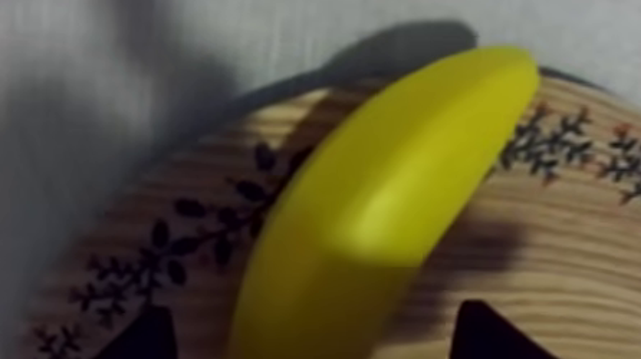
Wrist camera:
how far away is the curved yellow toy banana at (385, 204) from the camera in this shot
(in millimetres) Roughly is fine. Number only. 113
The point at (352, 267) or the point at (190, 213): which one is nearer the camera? point at (352, 267)
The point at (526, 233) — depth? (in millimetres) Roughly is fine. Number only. 164
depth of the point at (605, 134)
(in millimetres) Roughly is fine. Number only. 153
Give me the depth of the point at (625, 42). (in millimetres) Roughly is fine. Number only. 161
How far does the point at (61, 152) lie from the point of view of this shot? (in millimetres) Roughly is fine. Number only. 150
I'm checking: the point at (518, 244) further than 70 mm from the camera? yep
